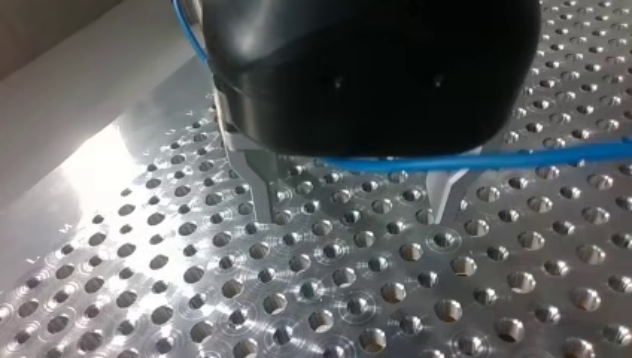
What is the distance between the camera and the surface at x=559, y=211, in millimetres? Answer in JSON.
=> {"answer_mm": 180}
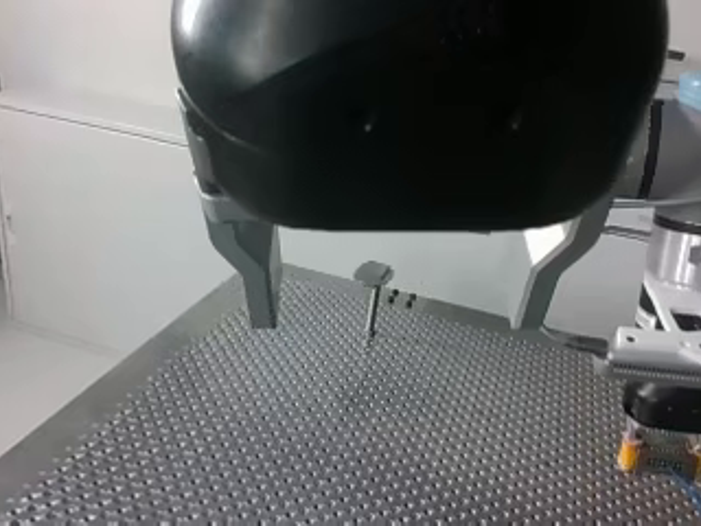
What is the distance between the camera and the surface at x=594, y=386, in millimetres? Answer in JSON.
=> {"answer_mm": 890}
